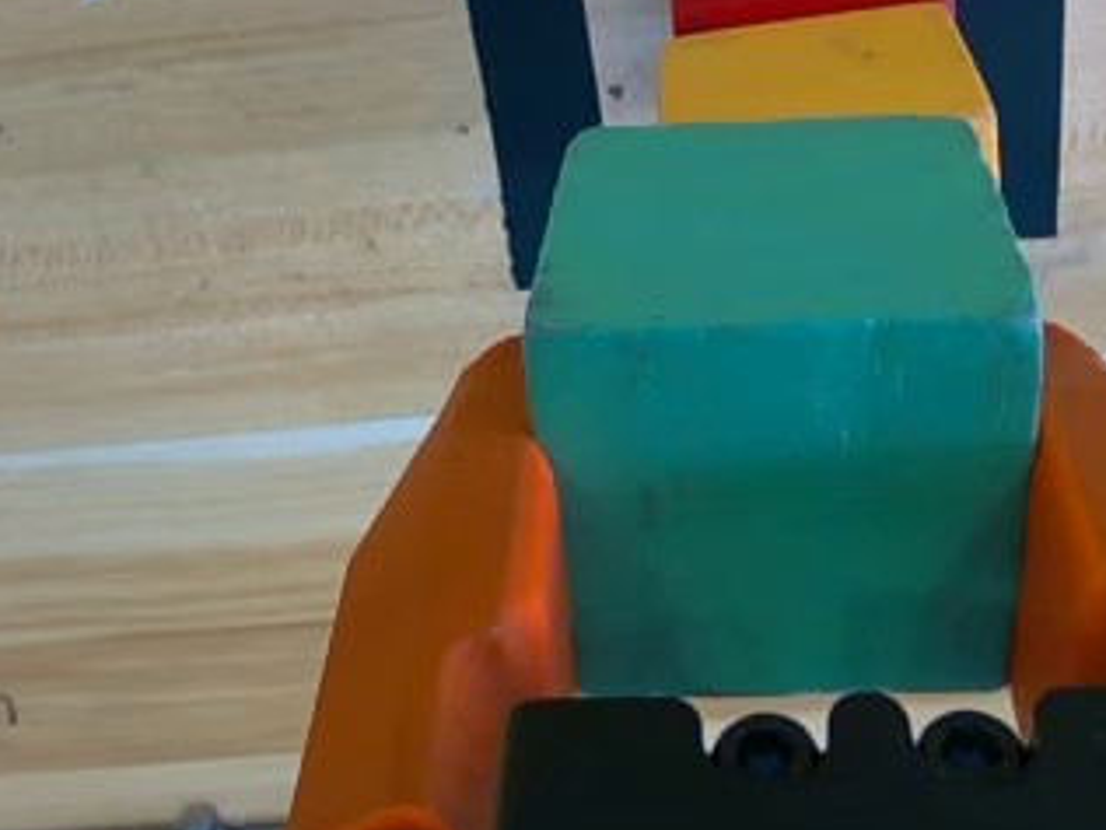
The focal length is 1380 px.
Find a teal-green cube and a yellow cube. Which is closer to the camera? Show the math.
Teal-green cube: pixel (782, 341), depth ≈ 11.0 cm
Yellow cube: pixel (897, 61), depth ≈ 17.7 cm
Compare the depths: 11.0 < 17.7
Closer to the camera: teal-green cube
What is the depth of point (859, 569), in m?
0.120
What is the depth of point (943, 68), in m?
0.173
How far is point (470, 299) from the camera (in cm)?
26.4
